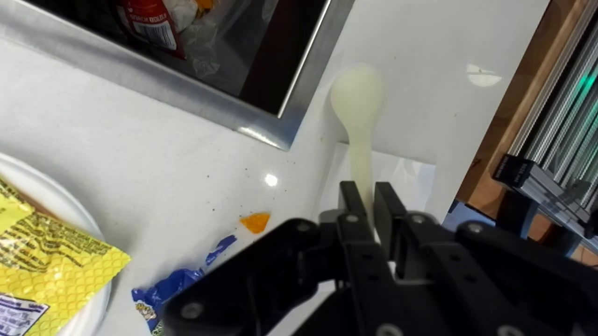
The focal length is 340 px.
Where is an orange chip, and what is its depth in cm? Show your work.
Position in the image: (255, 222)
Edge pixels: (240, 223), (267, 223)
Apparent size = 267 − 240 = 27 px
Physical size ≈ 1.9 cm
Distance = focal length × physical size ÷ apparent size = 340 × 1.9 ÷ 27 = 23.9 cm
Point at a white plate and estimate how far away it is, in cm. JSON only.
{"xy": [89, 219], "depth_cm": 16.9}
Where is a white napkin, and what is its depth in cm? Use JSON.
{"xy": [406, 179], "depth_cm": 29.5}
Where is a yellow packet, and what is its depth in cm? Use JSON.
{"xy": [61, 261], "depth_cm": 16.7}
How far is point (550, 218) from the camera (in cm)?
54.9
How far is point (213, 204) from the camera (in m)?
0.215
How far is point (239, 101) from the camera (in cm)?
20.3
